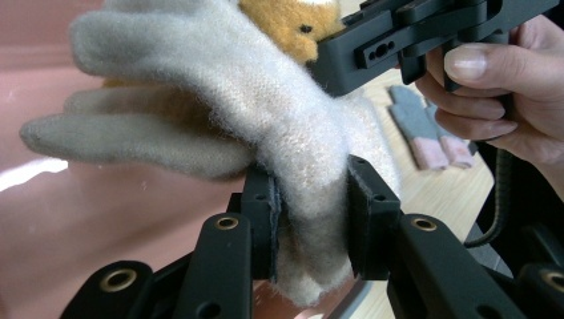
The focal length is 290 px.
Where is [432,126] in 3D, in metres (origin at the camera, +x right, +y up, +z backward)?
(0.266, 0.058, -0.507)

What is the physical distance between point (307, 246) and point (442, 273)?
41mm

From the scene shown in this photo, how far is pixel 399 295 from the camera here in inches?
2.67

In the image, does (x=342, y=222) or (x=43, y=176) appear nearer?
(x=342, y=222)

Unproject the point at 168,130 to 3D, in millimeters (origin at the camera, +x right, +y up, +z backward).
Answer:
(-36, 9, -91)

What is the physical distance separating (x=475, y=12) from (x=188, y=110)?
110 mm

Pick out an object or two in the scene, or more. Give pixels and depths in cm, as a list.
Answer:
- cream animal-face glove [266,126]: 8.4 cm

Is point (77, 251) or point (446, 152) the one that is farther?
point (446, 152)

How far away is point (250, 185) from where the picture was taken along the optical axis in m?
0.08

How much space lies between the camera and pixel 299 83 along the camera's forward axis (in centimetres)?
10.5

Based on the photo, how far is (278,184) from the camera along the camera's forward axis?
0.09m

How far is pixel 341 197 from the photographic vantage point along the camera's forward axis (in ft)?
0.28

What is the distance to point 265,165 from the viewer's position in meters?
0.09

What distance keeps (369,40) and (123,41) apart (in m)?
0.09

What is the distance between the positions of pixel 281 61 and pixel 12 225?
7.10 inches

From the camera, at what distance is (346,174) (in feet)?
0.29

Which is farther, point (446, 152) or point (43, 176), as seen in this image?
point (446, 152)

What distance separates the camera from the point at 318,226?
8.4 centimetres
